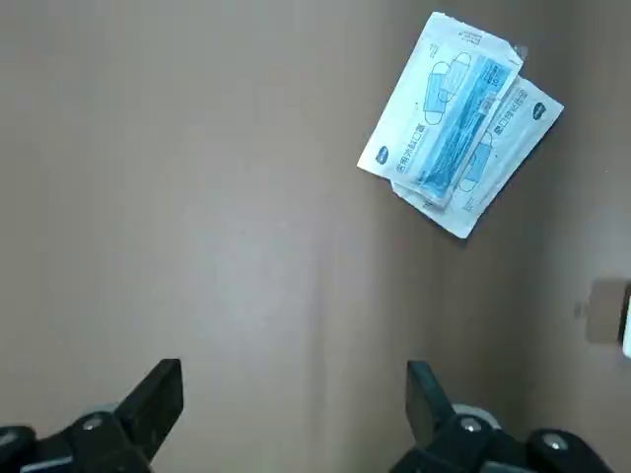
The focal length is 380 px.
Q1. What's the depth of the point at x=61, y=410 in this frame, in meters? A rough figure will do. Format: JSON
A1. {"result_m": 0.67}

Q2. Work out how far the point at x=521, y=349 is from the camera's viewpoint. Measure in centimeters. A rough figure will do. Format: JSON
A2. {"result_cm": 63}

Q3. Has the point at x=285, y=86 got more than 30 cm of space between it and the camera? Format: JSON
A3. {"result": true}

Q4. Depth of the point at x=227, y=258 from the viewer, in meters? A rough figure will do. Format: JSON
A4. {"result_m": 0.62}

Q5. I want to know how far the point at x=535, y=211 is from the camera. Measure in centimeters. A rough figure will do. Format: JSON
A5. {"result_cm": 59}

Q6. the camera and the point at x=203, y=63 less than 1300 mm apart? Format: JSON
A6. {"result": true}

